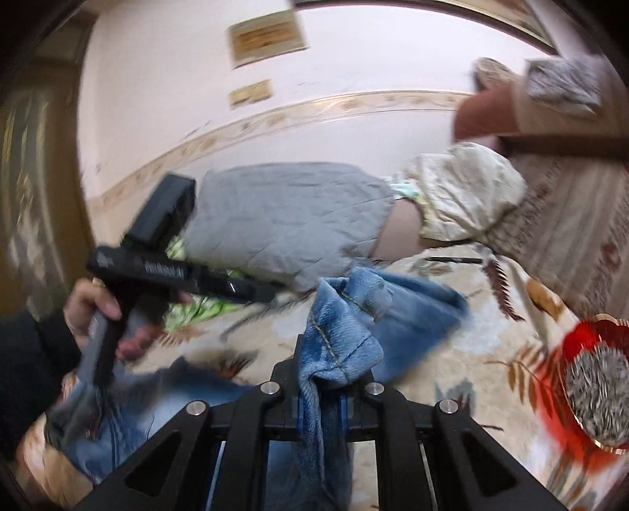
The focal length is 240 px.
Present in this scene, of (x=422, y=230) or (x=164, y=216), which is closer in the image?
(x=164, y=216)

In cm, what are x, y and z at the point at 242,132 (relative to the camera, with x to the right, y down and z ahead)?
(-30.7, -58.7, 82.6)

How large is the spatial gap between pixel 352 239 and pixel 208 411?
20.28 inches

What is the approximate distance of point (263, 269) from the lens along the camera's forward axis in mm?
564

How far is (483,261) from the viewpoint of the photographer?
19.43 inches

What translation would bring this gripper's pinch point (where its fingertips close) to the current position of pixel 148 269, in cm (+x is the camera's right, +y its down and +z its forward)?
(-12.1, -4.1, 1.2)

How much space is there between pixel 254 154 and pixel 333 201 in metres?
0.512

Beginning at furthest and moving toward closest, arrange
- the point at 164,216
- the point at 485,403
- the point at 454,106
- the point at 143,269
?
1. the point at 454,106
2. the point at 485,403
3. the point at 164,216
4. the point at 143,269

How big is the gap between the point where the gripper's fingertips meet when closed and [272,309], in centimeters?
41.1

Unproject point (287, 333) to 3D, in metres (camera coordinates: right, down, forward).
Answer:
(-0.056, 0.105, 0.430)

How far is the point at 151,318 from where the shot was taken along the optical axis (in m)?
0.168

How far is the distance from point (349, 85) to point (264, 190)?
2.005 ft

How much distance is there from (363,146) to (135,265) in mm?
929

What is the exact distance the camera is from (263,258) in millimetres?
554

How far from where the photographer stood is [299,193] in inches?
23.59

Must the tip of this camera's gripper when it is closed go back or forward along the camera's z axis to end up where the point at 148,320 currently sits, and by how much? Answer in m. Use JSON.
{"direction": "forward", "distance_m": 0.036}

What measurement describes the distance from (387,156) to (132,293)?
0.970 metres

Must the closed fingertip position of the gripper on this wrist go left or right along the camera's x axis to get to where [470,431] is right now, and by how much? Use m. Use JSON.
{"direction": "right", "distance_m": 0.046}

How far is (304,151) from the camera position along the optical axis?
861 millimetres

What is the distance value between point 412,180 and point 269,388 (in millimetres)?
791

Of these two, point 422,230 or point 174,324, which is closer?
point 174,324

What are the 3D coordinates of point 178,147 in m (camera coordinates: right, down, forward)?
(-0.620, -0.571, 0.834)

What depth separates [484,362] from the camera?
0.249m

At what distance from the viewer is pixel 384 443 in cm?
5.4

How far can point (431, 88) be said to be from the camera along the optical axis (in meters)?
0.724

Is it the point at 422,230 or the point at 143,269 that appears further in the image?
the point at 422,230

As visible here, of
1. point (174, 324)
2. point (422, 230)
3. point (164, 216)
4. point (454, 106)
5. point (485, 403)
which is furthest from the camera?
point (454, 106)
